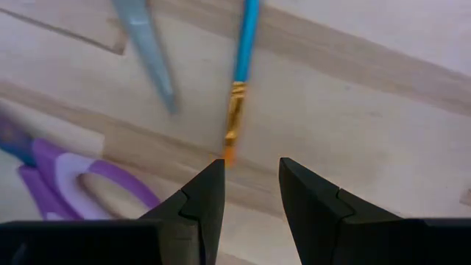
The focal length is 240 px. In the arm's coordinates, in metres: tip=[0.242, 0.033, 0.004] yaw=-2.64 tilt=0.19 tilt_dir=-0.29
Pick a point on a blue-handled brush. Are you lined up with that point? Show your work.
Blue-handled brush: at (239, 81)
Spot straight below the gripper: (258, 159)
Gap right in the picture ~ -0.010 m
Gap up in the picture ~ 0.040 m
Picture right, in the arm's axes = (cos(yaw), sin(yaw)) = (cos(-2.64), sin(-2.64)) = (-0.877, -0.481)
Picture up, in the arm's axes = (-sin(yaw), cos(yaw)) = (0.481, -0.877)
Move = gap right * picture right + gap up * picture up = -0.010 * (-0.877, -0.481) + 0.040 * (0.481, -0.877) = (0.028, -0.030) m
Goal = tip + move = (0.242, 0.033) + (0.028, -0.030) = (0.270, 0.003) m
Distance to move = sqrt(0.028**2 + (-0.030)**2) = 0.041 m
Lined up (within 0.02 m)? 0.041 >= 0.02, so no
